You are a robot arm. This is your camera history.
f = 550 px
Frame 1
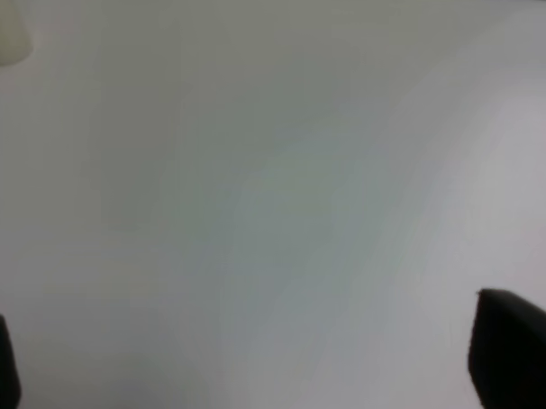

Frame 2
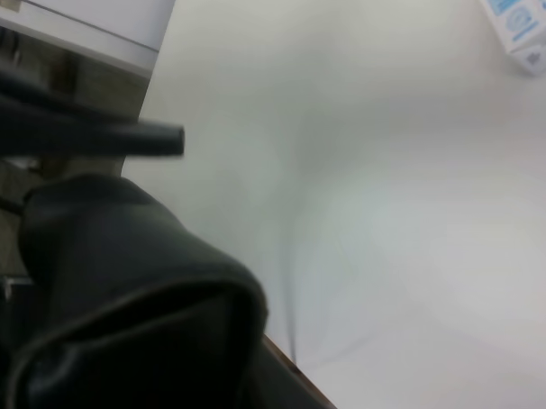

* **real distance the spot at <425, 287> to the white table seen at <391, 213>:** 0.058 meters
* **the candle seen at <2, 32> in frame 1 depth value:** 0.518 meters
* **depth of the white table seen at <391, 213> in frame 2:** 0.379 meters
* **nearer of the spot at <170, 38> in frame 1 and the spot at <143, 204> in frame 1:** the spot at <143, 204> in frame 1
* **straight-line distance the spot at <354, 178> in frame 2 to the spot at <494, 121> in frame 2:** 0.115 meters
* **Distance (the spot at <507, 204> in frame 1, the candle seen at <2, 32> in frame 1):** 0.472 meters
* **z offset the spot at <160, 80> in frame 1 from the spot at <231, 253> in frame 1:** 0.109 meters
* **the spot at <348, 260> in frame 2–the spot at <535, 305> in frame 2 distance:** 0.142 meters
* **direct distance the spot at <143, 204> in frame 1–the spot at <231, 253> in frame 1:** 0.085 meters
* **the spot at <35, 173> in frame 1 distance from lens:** 0.457 meters
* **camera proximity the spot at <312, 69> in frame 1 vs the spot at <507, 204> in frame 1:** the spot at <507, 204> in frame 1
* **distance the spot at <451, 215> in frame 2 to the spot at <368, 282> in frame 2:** 0.079 meters
